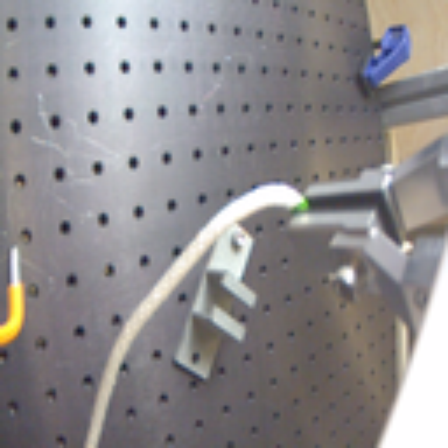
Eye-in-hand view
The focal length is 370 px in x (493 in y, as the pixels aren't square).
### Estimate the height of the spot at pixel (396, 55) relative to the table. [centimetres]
3.3 centimetres

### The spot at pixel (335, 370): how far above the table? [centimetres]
0.0 centimetres

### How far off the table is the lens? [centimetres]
22.4 centimetres

